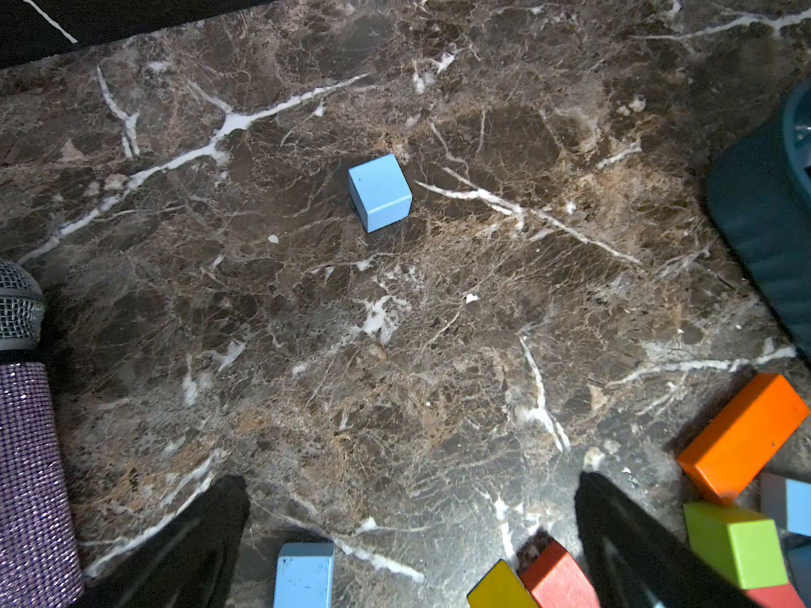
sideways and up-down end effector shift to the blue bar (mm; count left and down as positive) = [52, 113]
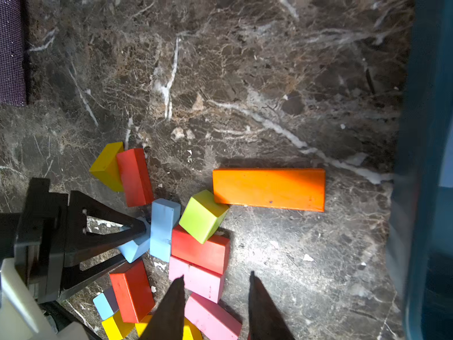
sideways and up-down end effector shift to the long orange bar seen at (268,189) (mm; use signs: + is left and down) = [-43, -10]
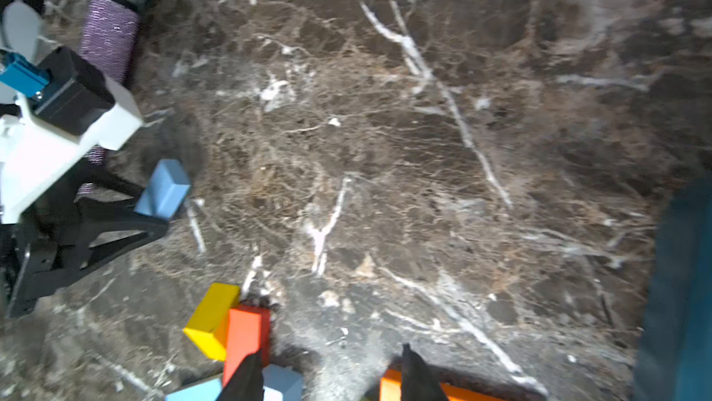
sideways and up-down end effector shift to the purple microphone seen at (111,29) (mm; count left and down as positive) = [212, -71]
